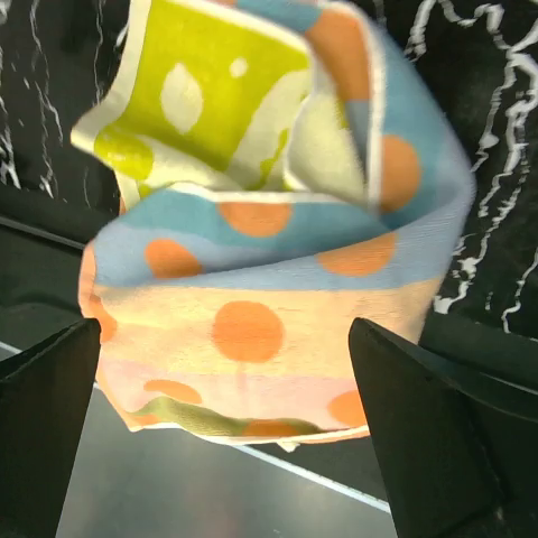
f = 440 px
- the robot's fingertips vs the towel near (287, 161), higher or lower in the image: lower
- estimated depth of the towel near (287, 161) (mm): 247
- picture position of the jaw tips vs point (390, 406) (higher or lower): higher
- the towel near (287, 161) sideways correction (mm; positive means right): +35
